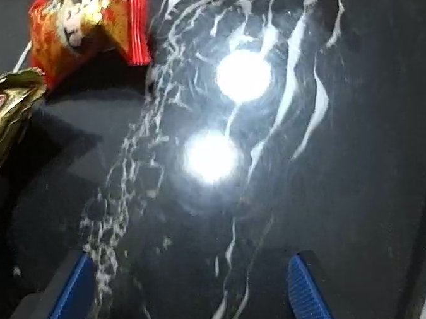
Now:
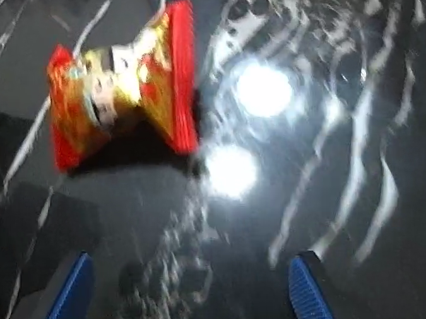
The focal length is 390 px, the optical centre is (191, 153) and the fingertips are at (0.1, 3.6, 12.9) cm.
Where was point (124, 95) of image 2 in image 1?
[89, 18]
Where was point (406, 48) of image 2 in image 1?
out of view
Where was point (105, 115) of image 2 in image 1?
[74, 37]
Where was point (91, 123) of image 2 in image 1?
[63, 45]
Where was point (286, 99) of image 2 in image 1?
[229, 29]
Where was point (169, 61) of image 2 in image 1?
out of view
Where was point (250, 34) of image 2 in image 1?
out of view
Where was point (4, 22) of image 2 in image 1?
out of view
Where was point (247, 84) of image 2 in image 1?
[195, 19]
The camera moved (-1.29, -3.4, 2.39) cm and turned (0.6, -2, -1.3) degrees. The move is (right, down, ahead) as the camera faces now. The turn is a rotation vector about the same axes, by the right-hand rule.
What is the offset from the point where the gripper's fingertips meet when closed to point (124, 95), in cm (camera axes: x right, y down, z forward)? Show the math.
In image 1: (89, 18)
Lens distortion: too large to triangulate
Depth by eye ≈ 12.2 cm
Right of the camera = (x − centre x) × depth / focal length = (124 − 191) × 12.2 / 390 = -2.1 cm
Down from the camera = (y − centre y) × depth / focal length = (95 − 153) × 12.2 / 390 = -1.8 cm
From the fingertips = (right, down, depth) − fingertips = (-2.1, -1.8, 12.2) − (0.1, 3.6, 12.9) = (-2.2, -5.4, -0.7) cm
If I closed now, would that point be between the fingertips? no
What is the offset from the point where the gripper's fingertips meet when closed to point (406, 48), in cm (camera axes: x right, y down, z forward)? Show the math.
In image 1: out of view, so can't triangulate
Depth by eye ≈ 14.8 cm
Right of the camera ≈ 9.4 cm
Down from the camera ≈ -4.6 cm
From the fingertips = (right, down, depth) − fingertips = (9.4, -4.6, 14.8) − (0.1, 3.6, 12.9) = (9.3, -8.2, 1.9) cm
If I closed now, would that point be between the fingertips? no
